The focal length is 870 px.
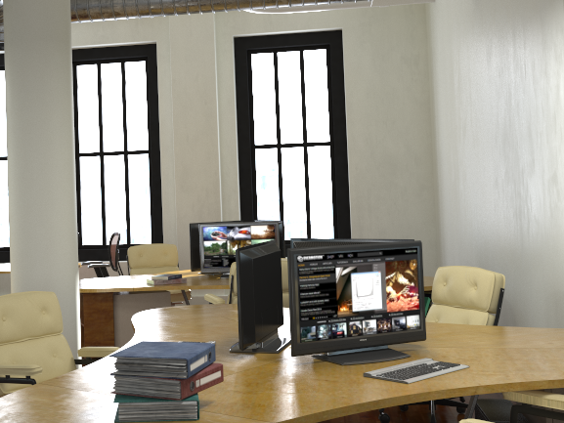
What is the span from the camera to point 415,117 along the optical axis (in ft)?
41.6

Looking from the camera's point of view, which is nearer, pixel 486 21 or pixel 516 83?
pixel 516 83

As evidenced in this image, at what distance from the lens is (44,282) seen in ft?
20.5

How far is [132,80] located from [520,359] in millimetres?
16222

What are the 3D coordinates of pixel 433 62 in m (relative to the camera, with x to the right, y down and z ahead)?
(2.01, -2.03, 12.08)

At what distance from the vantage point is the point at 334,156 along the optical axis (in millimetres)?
12984

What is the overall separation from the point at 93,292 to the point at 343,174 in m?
5.68

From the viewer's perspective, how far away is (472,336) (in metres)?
5.00

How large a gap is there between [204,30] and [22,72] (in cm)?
659

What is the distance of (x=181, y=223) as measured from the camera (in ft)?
41.4

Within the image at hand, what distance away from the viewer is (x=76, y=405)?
3.40 m

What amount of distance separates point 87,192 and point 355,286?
15640mm

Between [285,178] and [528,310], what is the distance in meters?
13.4

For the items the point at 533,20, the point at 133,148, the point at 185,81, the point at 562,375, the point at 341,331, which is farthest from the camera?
the point at 133,148

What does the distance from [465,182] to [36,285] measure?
536cm

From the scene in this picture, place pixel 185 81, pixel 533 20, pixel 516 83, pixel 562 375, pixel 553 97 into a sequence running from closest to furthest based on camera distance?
1. pixel 562 375
2. pixel 553 97
3. pixel 533 20
4. pixel 516 83
5. pixel 185 81

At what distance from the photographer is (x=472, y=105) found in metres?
9.25

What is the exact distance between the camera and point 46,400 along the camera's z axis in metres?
3.50

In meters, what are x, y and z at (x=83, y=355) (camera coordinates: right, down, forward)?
(-1.19, 0.86, 5.13)

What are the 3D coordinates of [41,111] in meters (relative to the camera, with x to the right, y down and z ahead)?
(-1.78, -0.74, 6.23)

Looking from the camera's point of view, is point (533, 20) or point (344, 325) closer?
point (344, 325)

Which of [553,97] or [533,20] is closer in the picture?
[553,97]

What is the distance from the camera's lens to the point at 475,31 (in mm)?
8863
